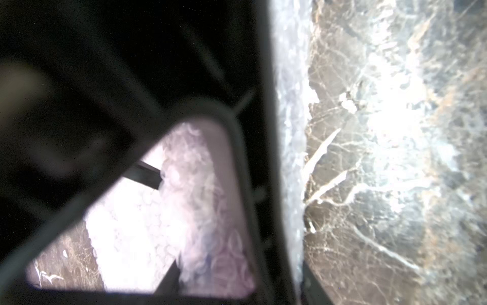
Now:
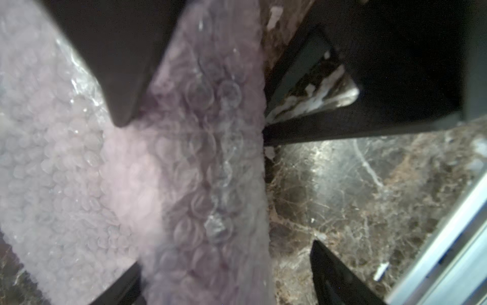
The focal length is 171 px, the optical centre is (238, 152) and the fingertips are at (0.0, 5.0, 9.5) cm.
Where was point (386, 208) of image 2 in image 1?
[441, 293]
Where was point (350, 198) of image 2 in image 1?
[388, 289]
